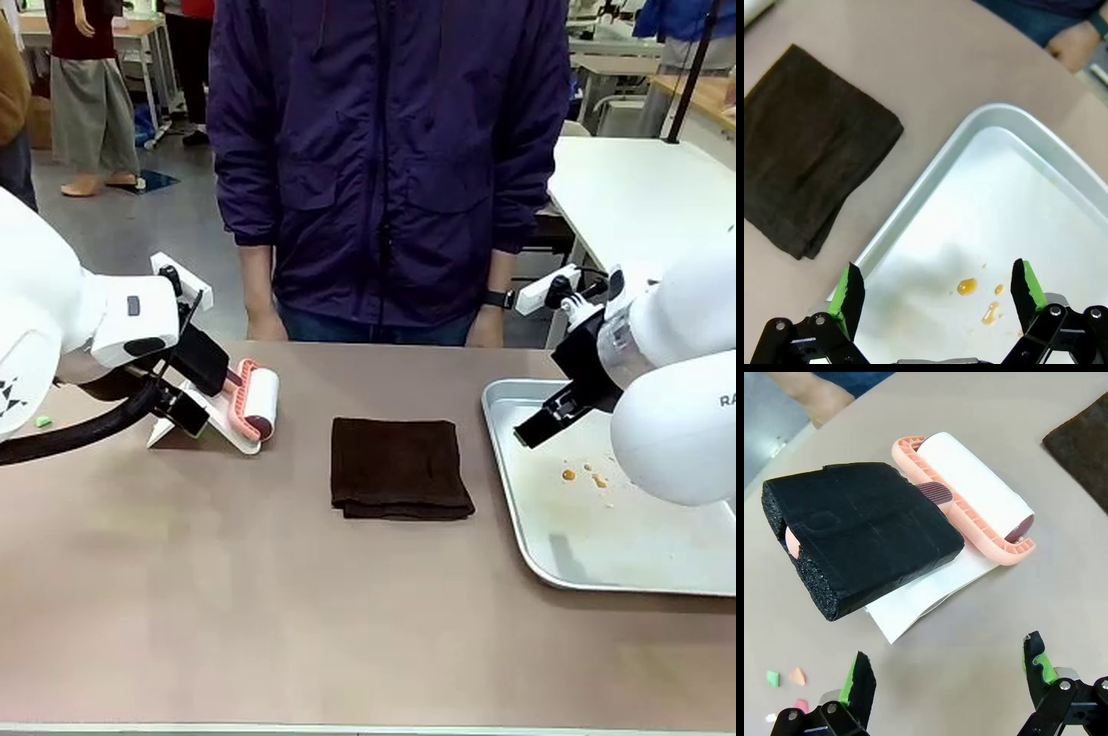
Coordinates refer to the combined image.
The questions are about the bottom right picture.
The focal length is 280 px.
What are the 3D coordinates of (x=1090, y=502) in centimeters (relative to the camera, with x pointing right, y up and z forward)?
(16.3, 5.2, 23.5)

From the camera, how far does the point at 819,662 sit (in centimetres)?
24.8

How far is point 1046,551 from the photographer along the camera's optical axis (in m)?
0.23

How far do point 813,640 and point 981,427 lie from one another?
0.28 meters

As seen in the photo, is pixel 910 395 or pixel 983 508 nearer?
pixel 983 508

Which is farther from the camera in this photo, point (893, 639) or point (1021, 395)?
point (1021, 395)

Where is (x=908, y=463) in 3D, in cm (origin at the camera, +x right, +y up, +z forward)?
(-1.3, 6.8, 20.0)

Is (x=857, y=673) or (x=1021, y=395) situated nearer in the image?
(x=857, y=673)

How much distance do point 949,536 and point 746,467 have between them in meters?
1.51

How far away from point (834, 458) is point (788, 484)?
0.19 metres

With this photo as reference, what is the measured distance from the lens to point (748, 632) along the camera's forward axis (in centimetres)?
26.9

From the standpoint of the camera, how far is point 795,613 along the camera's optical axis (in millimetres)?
263

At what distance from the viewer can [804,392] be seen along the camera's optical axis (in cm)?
37.4

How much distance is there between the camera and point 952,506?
18.6 cm

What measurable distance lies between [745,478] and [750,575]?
1.32 meters

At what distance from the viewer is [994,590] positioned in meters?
0.24

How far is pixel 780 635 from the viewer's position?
261mm
